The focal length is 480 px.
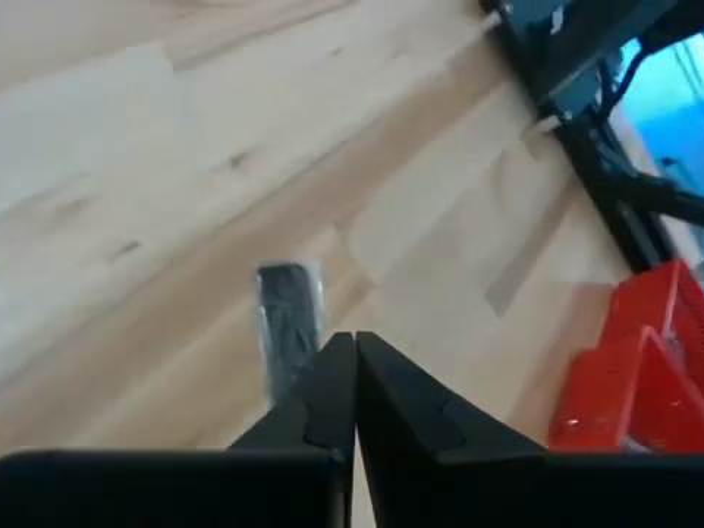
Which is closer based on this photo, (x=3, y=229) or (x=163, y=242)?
(x=3, y=229)

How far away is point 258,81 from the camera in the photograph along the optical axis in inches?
10.63

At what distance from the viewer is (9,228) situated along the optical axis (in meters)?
0.178

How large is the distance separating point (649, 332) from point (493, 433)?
36.6cm

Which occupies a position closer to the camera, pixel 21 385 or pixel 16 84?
pixel 21 385

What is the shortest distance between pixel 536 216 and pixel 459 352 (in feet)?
0.537

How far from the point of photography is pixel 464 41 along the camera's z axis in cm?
41.5

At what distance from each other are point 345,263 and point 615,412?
207mm

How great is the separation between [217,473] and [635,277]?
1.666 feet

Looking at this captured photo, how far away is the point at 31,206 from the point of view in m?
0.185

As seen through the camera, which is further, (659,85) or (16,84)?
(659,85)

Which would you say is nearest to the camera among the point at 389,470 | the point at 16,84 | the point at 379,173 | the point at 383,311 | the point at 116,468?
the point at 116,468

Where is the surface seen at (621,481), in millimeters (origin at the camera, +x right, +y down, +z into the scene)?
(20, 16, 36)

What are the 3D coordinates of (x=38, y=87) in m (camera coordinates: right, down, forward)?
(-0.137, -0.077, 0.196)

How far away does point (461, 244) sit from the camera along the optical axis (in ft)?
1.139

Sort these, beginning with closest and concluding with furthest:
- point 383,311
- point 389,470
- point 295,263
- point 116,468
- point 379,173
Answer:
point 116,468 < point 389,470 < point 295,263 < point 383,311 < point 379,173

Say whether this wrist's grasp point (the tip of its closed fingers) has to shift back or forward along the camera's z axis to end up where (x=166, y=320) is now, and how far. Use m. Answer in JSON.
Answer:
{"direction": "forward", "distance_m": 0.098}

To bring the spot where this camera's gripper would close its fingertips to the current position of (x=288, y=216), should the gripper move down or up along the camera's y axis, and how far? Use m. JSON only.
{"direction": "up", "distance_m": 0.046}

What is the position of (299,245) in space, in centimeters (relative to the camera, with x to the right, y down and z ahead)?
(-2.9, -1.0, 26.2)

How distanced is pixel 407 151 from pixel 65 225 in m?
0.222

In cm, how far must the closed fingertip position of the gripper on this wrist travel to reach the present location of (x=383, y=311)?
17.8

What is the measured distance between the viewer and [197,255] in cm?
22.4

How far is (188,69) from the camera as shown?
0.244 metres

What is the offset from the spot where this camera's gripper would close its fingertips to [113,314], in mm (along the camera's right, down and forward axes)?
(-103, 1, 85)

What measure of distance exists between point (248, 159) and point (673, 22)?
1.146 feet

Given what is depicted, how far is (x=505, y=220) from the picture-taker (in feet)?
1.274

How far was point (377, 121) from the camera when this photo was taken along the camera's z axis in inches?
12.75
